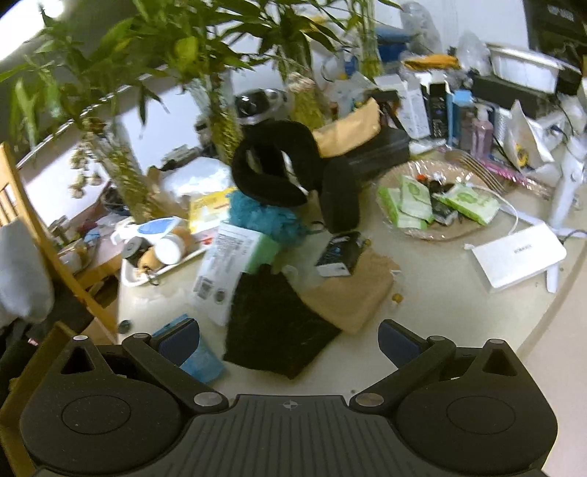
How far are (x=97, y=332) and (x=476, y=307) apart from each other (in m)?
0.812

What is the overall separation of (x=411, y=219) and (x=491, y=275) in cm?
15.4

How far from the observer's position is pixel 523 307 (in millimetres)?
262

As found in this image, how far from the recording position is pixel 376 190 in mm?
469

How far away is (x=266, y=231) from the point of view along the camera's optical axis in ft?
1.323

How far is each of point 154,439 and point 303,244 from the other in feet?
1.362

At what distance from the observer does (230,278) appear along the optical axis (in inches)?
13.12

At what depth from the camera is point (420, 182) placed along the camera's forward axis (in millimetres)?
468

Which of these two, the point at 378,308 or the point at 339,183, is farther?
the point at 339,183

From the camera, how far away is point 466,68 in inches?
22.58

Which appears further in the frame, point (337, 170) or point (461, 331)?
point (337, 170)

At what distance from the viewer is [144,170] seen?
0.974 metres

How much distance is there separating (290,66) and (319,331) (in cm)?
57.7

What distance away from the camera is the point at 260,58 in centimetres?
46.6

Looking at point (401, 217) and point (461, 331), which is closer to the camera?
point (461, 331)

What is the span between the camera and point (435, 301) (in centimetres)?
31.5

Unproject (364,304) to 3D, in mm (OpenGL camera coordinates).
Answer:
(88, -59, -315)

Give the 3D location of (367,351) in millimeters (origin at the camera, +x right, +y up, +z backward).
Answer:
(90, -112, -296)

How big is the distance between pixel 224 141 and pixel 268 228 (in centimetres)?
28.0

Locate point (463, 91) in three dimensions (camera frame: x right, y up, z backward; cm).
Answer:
(40.7, 38.2, -46.4)

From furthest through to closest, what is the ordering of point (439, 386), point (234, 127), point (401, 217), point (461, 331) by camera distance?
point (234, 127)
point (401, 217)
point (461, 331)
point (439, 386)

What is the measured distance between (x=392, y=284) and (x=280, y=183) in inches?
9.04

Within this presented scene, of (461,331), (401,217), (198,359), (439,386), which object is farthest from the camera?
(401,217)
